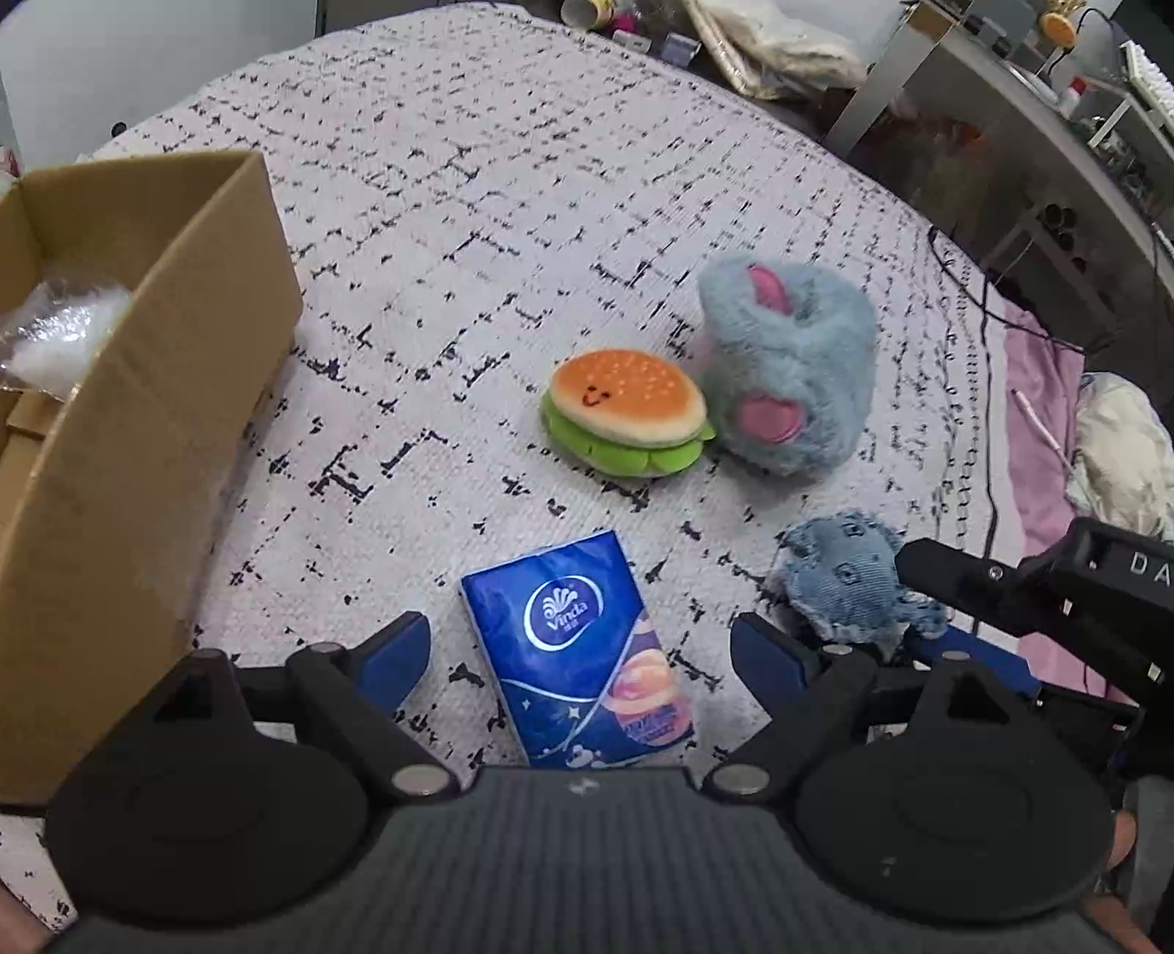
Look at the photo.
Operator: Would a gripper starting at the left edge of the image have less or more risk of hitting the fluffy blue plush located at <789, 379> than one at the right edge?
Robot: less
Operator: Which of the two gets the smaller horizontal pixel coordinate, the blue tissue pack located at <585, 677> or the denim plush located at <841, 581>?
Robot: the blue tissue pack
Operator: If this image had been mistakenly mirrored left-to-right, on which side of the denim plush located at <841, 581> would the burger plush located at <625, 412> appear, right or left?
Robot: right
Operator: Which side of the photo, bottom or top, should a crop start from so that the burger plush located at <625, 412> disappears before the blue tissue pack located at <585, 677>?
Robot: top
